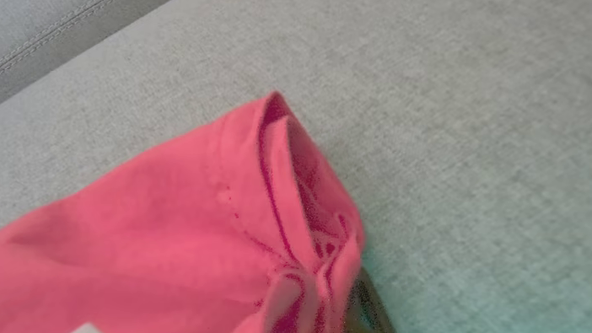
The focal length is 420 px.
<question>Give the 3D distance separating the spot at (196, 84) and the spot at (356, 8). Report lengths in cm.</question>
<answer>7.1</answer>
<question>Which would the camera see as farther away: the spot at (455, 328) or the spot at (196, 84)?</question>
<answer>spot at (196, 84)</answer>
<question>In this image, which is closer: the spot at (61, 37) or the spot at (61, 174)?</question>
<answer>spot at (61, 174)</answer>
